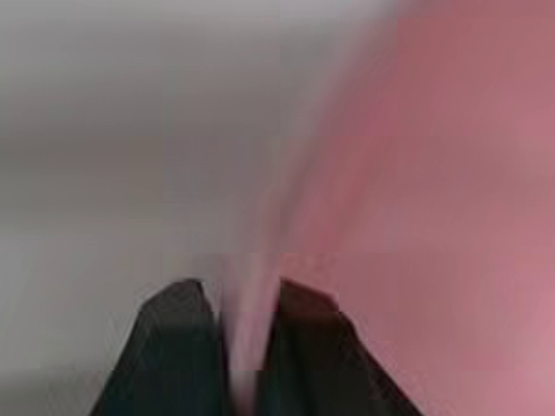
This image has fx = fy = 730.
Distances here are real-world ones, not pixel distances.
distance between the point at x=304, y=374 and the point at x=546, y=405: 8 cm.
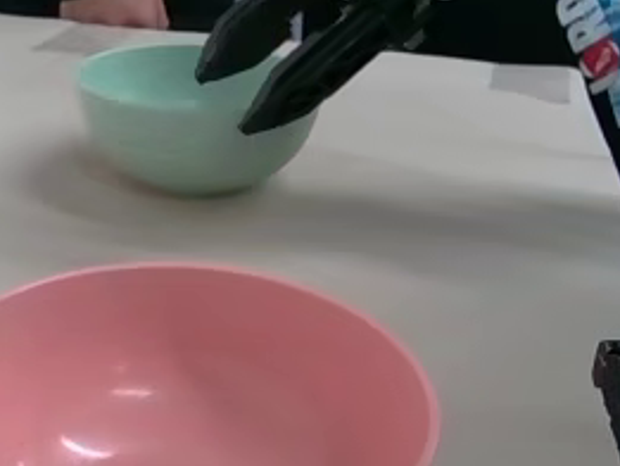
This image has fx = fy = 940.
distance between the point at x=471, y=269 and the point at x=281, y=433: 19 cm.
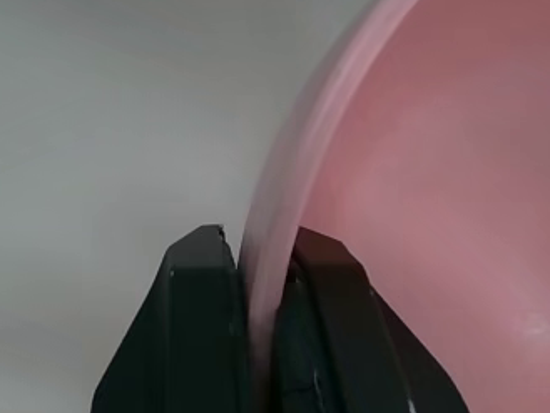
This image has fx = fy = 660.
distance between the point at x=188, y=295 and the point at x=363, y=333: 2 cm.
